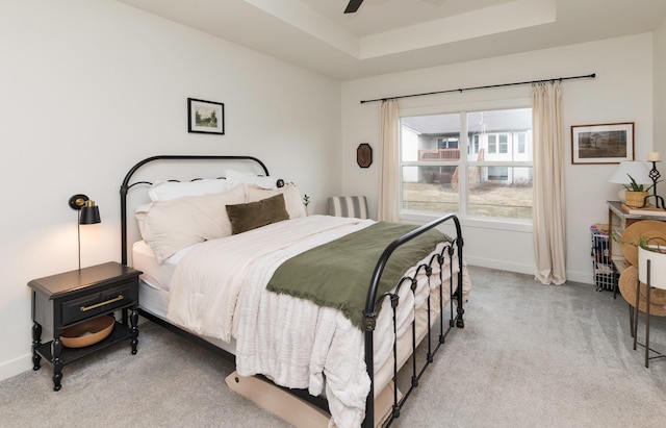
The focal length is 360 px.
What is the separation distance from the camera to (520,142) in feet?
14.3

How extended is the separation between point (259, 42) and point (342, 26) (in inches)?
37.3

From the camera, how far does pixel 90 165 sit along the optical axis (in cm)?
268

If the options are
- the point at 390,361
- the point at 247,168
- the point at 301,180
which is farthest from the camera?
the point at 301,180

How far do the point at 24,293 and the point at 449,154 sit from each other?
178 inches

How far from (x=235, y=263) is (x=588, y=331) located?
2718mm

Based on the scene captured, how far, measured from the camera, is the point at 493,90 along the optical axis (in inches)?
171

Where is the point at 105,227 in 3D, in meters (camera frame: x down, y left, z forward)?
(0.10, 1.75, 2.81)

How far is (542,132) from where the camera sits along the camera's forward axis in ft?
13.2

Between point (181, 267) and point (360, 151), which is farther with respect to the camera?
point (360, 151)

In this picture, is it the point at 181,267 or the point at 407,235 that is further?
the point at 181,267

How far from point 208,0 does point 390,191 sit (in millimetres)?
3171

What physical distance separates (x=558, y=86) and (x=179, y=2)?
379 centimetres

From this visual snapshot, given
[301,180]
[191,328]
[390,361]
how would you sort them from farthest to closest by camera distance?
1. [301,180]
2. [191,328]
3. [390,361]

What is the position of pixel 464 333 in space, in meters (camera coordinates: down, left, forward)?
(0.93, -1.02, 2.83)

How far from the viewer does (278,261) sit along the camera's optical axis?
2.06 metres

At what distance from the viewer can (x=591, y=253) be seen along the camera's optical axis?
3.90m

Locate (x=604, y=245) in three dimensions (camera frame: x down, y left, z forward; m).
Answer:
(0.31, -2.73, 3.67)

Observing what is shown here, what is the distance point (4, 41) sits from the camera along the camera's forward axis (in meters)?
2.25

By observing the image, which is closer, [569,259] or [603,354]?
[603,354]

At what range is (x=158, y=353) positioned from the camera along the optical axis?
2.60 metres

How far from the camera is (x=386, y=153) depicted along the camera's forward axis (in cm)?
506

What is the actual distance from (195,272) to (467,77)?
392 centimetres
